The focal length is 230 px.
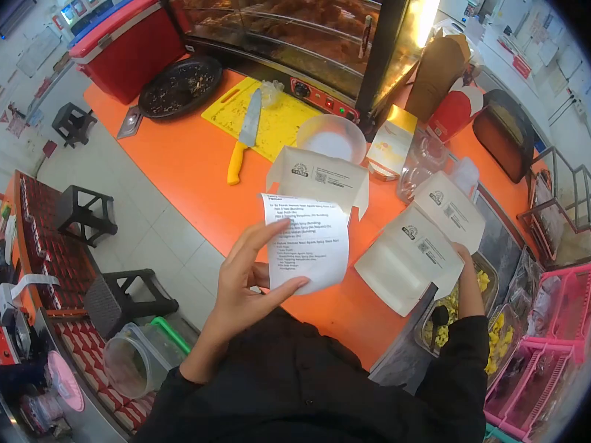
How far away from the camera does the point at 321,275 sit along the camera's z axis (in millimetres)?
224

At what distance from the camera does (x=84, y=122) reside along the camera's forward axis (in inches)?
61.73

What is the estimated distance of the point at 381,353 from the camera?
492mm

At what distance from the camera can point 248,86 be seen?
0.69 m

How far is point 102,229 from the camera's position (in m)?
1.33

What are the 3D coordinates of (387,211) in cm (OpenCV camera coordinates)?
(37.8, -4.0, 87.8)

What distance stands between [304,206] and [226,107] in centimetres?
61.4

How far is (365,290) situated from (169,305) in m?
1.22

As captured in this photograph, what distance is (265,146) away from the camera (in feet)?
2.02

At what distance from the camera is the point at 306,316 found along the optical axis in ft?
1.67

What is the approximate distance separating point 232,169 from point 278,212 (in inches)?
16.92

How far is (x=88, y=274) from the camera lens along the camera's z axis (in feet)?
3.32

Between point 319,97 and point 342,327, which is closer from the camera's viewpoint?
point 342,327

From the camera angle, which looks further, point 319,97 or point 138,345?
point 138,345

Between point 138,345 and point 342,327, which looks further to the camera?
point 138,345

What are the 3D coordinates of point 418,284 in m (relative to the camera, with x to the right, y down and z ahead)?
(0.326, 0.162, 0.518)

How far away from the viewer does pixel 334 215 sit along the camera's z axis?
0.22 meters

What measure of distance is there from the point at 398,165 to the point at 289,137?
0.32m

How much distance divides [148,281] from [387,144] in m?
1.49

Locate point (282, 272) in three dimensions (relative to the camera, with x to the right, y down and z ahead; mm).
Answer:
(-12, 51, 224)

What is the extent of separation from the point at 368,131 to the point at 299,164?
0.28 meters
